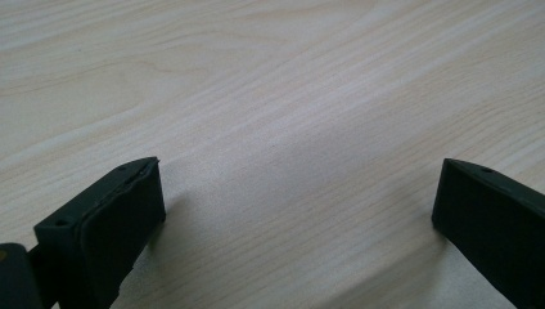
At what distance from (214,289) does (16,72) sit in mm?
132

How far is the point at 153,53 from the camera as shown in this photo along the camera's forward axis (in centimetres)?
13.1

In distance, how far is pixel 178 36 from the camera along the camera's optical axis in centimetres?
13.6

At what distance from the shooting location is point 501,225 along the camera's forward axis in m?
0.064

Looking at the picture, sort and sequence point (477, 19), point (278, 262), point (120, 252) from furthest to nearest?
point (477, 19) > point (278, 262) > point (120, 252)

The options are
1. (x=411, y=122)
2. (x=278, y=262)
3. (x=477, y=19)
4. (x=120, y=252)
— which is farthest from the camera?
(x=477, y=19)

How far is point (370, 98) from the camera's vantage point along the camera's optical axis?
11.9 centimetres

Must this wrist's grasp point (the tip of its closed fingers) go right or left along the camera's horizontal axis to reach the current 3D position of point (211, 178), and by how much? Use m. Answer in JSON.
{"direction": "left", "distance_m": 0.032}

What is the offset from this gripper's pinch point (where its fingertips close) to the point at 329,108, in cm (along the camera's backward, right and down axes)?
(-0.3, 1.4, -2.7)

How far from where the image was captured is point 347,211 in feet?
0.321

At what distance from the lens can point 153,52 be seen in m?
0.131

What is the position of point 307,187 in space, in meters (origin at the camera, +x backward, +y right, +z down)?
(-0.102, 0.013, 0.012)

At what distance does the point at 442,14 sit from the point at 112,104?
0.542ft

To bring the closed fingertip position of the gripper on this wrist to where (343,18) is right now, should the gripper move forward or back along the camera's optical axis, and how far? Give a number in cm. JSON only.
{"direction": "forward", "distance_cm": 2.7}

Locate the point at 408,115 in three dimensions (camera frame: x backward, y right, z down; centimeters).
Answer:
(-11.5, 5.6, -1.6)

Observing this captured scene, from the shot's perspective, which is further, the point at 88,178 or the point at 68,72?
the point at 68,72

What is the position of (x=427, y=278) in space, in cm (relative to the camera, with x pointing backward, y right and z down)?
(-8.8, 4.9, 4.0)

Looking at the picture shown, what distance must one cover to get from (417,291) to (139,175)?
90mm

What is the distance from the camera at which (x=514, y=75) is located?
0.124 metres

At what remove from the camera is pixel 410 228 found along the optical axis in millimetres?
95

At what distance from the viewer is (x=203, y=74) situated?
125 millimetres

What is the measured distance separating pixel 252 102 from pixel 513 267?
3.80 inches

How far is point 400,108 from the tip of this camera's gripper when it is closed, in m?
0.052

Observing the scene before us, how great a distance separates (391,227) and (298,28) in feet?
0.330

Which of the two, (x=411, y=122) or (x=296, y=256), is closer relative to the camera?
(x=296, y=256)

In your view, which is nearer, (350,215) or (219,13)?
(350,215)

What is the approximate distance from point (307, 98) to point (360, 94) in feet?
0.075
